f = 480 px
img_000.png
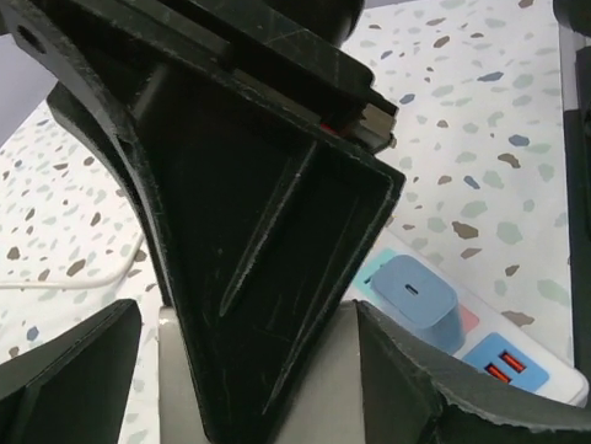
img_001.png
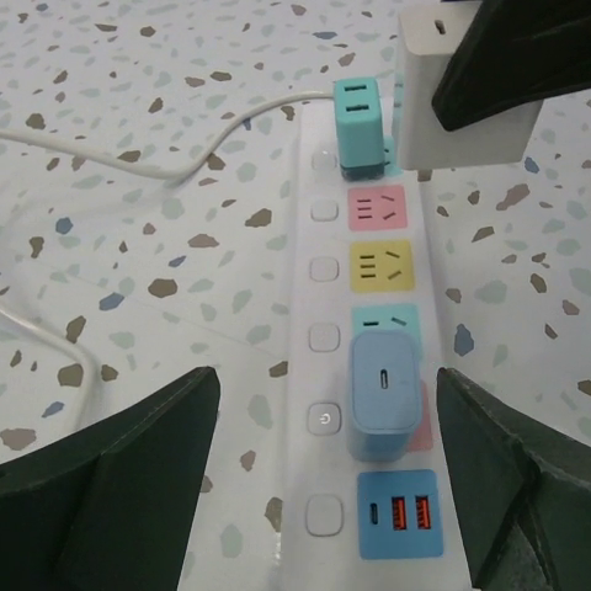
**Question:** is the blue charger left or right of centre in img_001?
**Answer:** right

